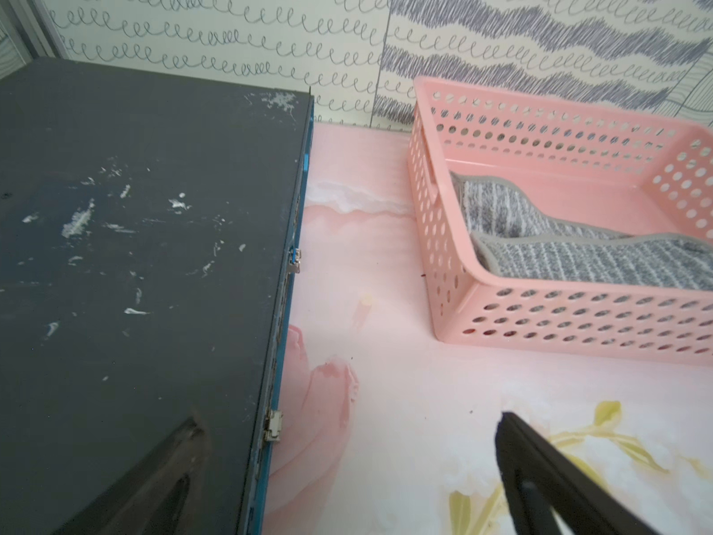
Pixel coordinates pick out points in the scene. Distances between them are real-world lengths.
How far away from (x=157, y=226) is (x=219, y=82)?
21.0 cm

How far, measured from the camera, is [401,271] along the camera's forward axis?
26.1cm

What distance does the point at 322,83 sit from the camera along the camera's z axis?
1.274 ft

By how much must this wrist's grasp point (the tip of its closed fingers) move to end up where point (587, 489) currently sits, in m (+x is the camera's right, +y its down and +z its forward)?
(0.051, -0.004, -0.030)

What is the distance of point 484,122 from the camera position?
344 mm

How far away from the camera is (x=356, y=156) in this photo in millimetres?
359

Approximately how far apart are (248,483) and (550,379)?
209 mm

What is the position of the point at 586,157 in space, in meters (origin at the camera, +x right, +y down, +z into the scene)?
(0.281, -0.126, 0.367)

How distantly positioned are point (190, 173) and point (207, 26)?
0.23 metres

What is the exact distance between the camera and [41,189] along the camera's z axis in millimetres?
210

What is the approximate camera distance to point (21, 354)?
14.6cm

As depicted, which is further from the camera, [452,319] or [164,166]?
[164,166]

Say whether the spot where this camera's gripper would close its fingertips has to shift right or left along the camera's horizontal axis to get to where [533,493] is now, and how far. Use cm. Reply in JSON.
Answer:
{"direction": "right", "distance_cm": 4.9}

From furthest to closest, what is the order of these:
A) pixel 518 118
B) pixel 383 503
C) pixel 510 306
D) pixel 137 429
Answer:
pixel 518 118 > pixel 510 306 > pixel 383 503 > pixel 137 429

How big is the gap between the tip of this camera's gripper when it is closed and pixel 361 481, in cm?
9.4

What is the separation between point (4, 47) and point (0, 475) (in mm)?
475

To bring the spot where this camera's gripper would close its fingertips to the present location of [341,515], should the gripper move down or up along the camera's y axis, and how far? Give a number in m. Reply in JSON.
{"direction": "down", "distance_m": 0.071}

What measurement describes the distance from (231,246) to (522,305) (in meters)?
0.19

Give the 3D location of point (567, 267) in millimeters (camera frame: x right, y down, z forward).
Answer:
(186, 0, 266)

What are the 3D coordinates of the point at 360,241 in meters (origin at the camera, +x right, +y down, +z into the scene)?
(0.003, -0.022, 0.276)

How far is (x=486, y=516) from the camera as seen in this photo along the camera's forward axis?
0.17m

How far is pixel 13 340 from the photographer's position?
14.9cm

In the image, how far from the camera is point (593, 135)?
0.35 meters

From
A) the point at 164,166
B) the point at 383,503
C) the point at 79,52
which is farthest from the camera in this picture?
the point at 79,52

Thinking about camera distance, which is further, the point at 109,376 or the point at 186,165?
the point at 186,165

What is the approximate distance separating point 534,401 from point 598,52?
0.42 m

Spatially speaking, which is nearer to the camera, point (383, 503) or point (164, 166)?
point (383, 503)
